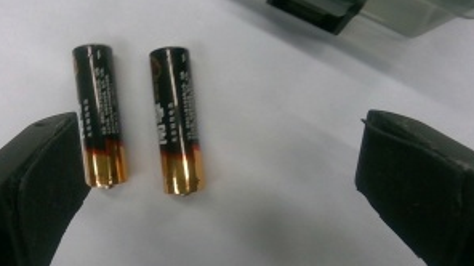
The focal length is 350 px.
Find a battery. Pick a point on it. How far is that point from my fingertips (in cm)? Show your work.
Where the fingertips would meet: at (222, 157), depth ≈ 11.2 cm
Battery: at (170, 61), depth ≈ 11.6 cm
Forward = object depth - fingertip depth = 11.6 - 11.2 = 0.4 cm
Right of the fingertips ≈ -1.7 cm
Down from the fingertips ≈ -3.2 cm
Total distance = √(forward² + right² + down²) = √(0.4² + (-1.7)² + (-3.2)²) = 3.6 cm
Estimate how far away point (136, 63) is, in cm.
13.0
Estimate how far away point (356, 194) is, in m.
0.122
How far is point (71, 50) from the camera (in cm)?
13.3
